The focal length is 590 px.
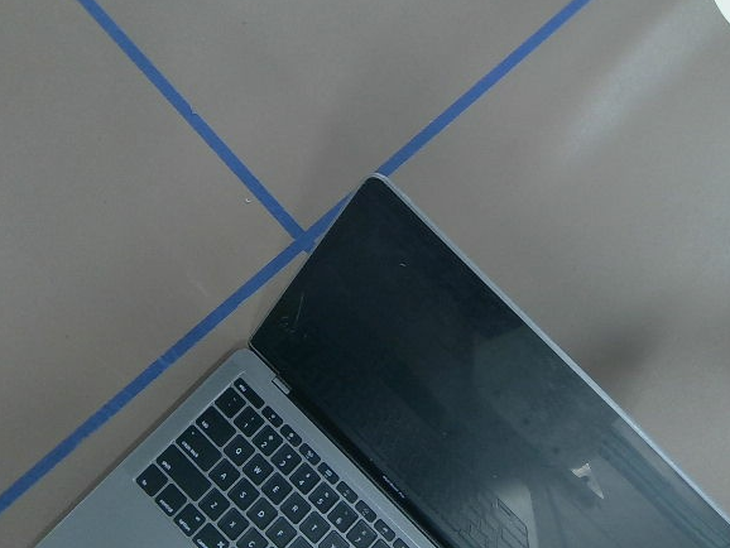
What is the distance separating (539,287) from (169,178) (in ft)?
0.983

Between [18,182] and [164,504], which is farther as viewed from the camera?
[18,182]

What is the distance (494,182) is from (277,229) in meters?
0.176

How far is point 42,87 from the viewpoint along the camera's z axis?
45.7 cm

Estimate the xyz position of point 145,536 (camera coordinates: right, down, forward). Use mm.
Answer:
(-153, 183, 415)

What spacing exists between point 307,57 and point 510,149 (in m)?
0.180

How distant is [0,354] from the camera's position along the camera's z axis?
0.431m

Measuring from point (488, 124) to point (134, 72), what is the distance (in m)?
0.283

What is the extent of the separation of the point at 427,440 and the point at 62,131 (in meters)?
0.355

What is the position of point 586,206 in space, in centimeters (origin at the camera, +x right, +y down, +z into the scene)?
(17.9, -5.5, 46.9)

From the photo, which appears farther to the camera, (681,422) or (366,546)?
(681,422)

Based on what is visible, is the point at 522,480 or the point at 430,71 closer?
the point at 522,480

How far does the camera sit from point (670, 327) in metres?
0.460

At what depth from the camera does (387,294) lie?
0.320 metres

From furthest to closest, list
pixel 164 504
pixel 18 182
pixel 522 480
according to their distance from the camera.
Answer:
pixel 18 182
pixel 164 504
pixel 522 480

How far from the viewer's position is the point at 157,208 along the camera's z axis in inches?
17.73

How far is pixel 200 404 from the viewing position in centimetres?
42.8

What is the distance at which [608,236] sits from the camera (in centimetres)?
46.7

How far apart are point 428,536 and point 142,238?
0.307 m

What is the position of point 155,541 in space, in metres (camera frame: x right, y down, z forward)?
(-0.146, 0.187, 0.415)

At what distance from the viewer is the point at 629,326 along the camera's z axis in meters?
0.459

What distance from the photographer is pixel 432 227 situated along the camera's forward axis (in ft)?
0.913

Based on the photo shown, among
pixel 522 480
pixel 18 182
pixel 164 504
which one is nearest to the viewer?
pixel 522 480
